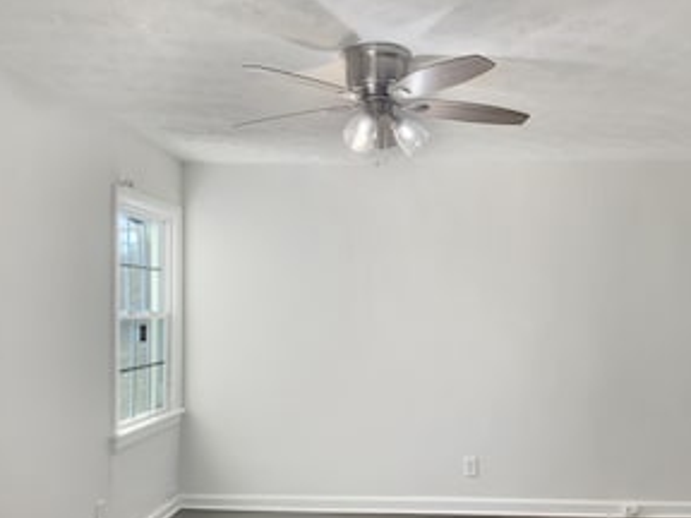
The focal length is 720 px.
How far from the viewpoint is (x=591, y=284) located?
461 cm

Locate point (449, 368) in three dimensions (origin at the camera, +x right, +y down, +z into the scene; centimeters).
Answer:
(71, 74, 474)

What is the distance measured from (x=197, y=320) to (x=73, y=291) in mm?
1470

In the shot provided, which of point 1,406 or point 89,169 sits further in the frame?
point 89,169

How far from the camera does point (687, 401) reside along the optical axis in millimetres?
4476

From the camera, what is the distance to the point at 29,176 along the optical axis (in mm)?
3228

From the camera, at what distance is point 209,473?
16.1ft

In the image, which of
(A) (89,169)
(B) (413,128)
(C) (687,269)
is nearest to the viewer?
(B) (413,128)

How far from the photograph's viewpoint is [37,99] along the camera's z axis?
328 centimetres

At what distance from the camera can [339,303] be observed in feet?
16.0

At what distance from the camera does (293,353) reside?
4893mm

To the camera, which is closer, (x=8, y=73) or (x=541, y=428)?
(x=8, y=73)

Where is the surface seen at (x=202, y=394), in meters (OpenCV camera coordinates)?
(-0.96, 0.94, 4.96)

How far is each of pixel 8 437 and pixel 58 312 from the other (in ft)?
2.13

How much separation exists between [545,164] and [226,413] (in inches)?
107

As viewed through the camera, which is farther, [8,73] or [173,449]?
[173,449]

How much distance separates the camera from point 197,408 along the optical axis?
4.96 meters

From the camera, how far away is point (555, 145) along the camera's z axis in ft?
13.9

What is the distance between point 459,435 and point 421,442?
0.26m

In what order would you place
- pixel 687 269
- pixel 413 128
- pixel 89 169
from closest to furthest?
pixel 413 128, pixel 89 169, pixel 687 269

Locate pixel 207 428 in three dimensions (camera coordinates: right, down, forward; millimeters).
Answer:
(-927, 1170, 4939)

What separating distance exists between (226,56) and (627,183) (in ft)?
9.58

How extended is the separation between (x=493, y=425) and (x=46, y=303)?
2.82 m
